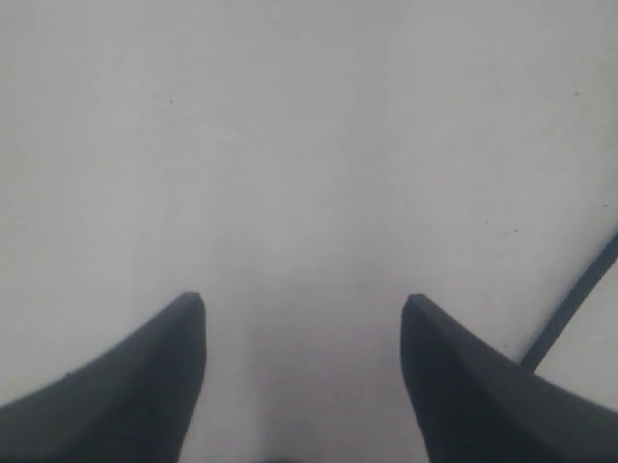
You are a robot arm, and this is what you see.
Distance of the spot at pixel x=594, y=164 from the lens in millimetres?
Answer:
about 232 mm
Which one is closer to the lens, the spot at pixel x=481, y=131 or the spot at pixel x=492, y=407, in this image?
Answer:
the spot at pixel x=492, y=407
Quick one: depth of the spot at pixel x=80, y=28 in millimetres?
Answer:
about 246 mm
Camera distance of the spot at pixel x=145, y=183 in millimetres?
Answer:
about 233 mm
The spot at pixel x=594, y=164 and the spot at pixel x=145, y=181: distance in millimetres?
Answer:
about 218 mm
